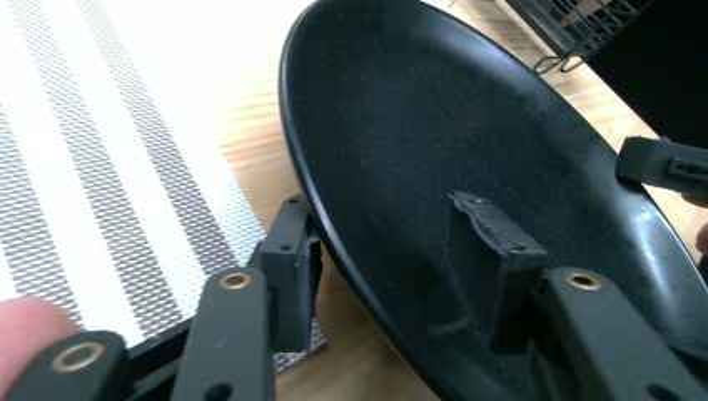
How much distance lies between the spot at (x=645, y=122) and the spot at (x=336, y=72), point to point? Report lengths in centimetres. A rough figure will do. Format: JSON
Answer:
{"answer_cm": 47}
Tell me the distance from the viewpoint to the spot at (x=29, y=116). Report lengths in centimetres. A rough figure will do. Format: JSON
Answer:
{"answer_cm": 12}
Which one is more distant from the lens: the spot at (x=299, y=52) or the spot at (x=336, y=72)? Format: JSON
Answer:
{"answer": "spot at (x=336, y=72)"}
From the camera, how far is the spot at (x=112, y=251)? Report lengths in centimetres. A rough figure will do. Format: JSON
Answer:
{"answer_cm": 11}
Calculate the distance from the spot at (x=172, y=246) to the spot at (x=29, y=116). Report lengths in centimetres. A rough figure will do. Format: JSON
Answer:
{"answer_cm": 7}
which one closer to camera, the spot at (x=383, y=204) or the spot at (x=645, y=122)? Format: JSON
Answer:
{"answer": "spot at (x=383, y=204)"}
